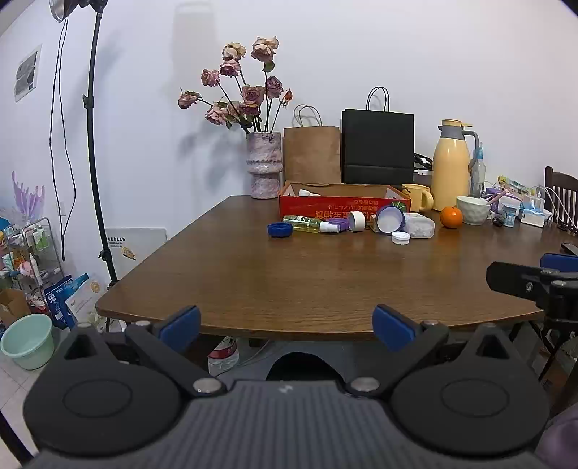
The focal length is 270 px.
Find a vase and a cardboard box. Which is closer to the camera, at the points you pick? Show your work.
Vase: at (263, 145), depth ≈ 89.2 cm
Cardboard box: at (340, 199), depth ≈ 63.5 cm
Depths: 63.5 < 89.2
Answer: cardboard box
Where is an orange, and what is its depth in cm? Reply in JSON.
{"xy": [450, 217], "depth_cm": 61.2}
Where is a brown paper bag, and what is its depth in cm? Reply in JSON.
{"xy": [311, 158], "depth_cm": 94.8}
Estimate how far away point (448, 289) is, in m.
0.354
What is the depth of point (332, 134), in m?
0.916
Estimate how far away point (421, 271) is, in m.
0.416
